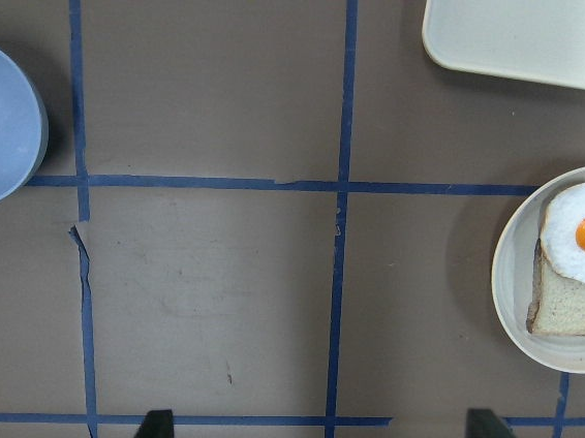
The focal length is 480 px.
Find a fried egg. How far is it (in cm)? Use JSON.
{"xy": [573, 232], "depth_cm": 43.5}
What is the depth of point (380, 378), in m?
0.484
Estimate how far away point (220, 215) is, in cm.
44.9
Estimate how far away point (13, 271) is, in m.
0.452
